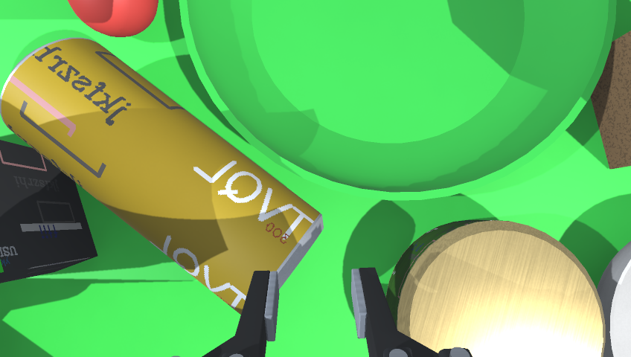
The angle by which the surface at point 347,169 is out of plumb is 49 deg.
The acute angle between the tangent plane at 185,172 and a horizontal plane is 17 deg.
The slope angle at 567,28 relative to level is 39 deg.
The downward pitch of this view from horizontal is 84 deg.
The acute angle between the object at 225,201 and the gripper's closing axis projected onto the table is 39 deg.
